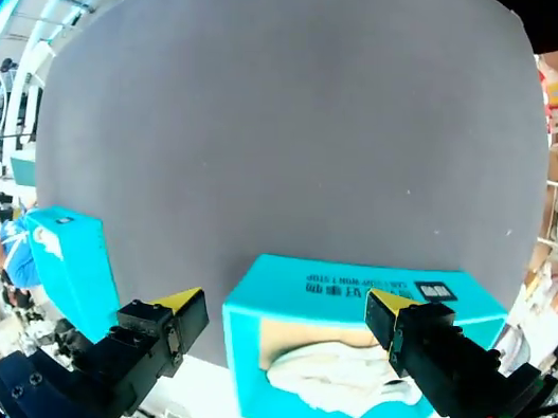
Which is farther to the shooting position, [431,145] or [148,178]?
[148,178]

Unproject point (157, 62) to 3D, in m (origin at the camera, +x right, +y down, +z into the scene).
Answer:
(-0.240, -0.282, 0.319)

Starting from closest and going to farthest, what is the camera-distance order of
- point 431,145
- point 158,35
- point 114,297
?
point 431,145, point 158,35, point 114,297

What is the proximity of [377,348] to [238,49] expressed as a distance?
56.8 centimetres

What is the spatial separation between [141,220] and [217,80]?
297 millimetres

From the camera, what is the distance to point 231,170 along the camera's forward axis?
1.079 feet

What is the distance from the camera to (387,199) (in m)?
0.292

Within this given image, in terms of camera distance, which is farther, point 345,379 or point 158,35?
point 158,35

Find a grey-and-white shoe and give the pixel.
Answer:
[337,377]

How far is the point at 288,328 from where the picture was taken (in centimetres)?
35.9

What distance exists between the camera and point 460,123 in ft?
0.799

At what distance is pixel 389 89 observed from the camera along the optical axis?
26.1 cm

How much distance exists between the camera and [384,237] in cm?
30.2

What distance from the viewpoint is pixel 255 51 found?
0.938ft

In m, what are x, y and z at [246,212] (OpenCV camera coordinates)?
(-0.050, 0.005, 0.336)

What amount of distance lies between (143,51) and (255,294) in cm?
50.9

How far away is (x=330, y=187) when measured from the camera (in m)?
0.305

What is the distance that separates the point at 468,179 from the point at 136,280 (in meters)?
0.687
